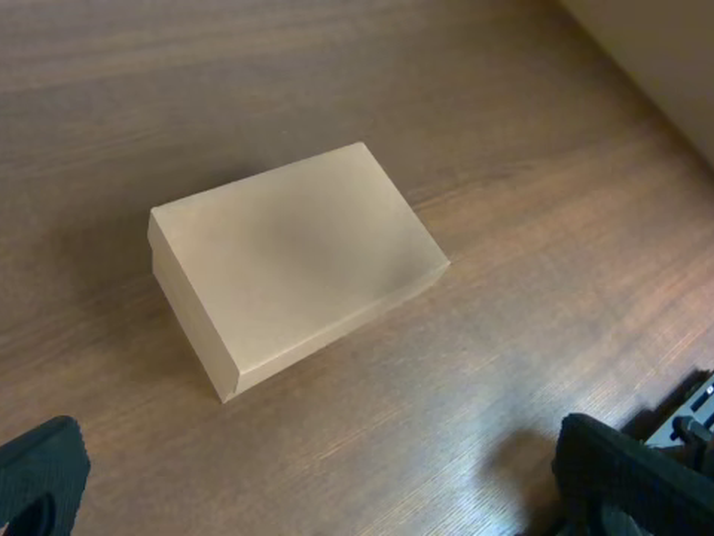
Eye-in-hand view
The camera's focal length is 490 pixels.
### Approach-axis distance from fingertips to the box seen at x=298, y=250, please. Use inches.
10.2

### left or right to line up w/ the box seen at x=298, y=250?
left

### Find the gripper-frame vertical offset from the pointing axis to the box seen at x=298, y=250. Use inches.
down 2.9

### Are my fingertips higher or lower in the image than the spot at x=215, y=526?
higher

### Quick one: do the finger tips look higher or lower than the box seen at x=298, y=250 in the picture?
lower

